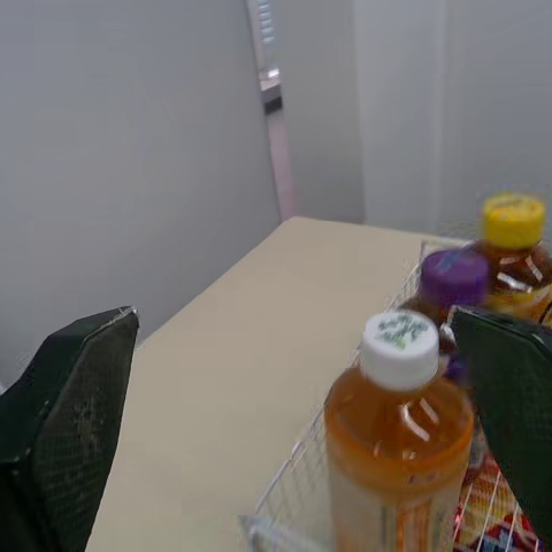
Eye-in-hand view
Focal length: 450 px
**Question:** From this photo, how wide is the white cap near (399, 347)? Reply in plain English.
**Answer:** Best guess: 2.9 centimetres.

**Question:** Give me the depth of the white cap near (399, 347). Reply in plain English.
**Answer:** The white cap near (399, 347) sits about 17.1 centimetres away.

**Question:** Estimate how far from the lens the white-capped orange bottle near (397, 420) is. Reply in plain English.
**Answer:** Maybe 18.0 centimetres.

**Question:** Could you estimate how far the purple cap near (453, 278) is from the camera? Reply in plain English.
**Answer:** That's 21.0 centimetres.

